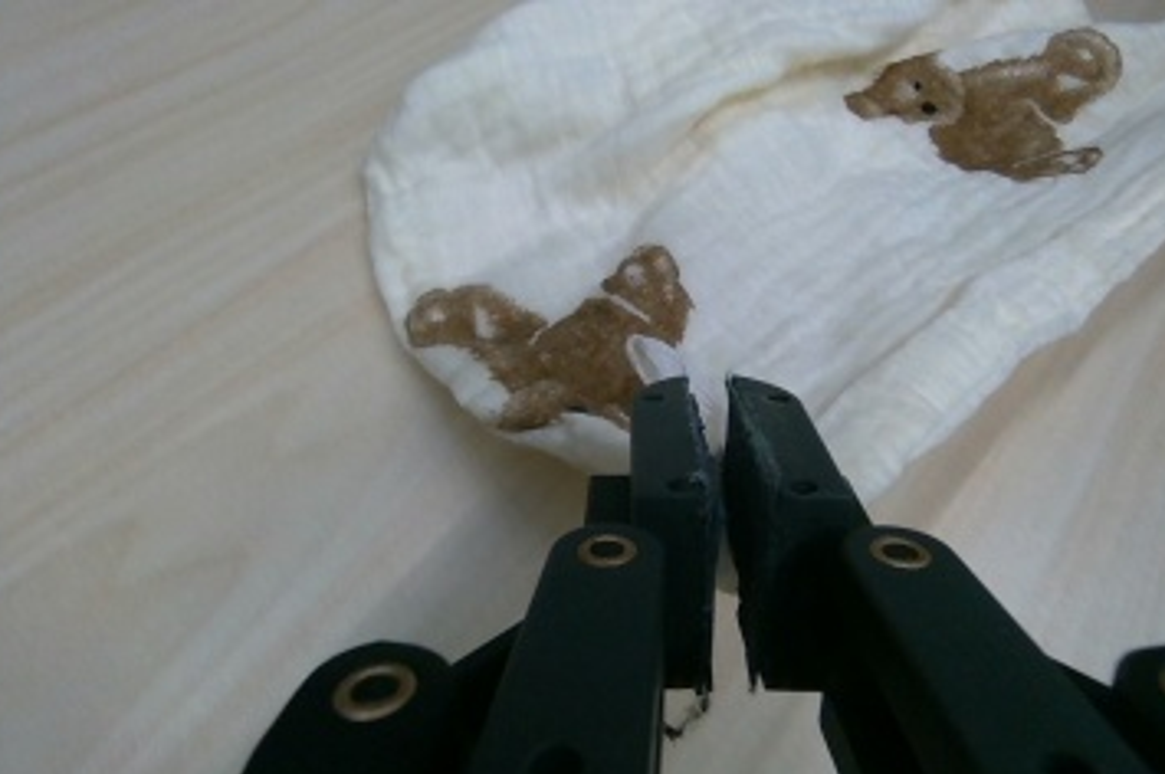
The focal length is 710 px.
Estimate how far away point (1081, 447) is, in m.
0.171
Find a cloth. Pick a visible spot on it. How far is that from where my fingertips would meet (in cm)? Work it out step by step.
Where the fingertips would meet: pixel (711, 434), depth ≈ 11.2 cm
Cloth: pixel (822, 198), depth ≈ 19.7 cm
Forward = object depth − fingertip depth = 19.7 − 11.2 = 8.5 cm
Right of the fingertips ≈ 3.9 cm
Down from the fingertips ≈ -6.0 cm
Straight-line distance = √(forward² + right² + down²) = √(8.5² + 3.9² + (-6.0)²) = 11.1 cm
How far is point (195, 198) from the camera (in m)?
0.180
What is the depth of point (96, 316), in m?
0.161
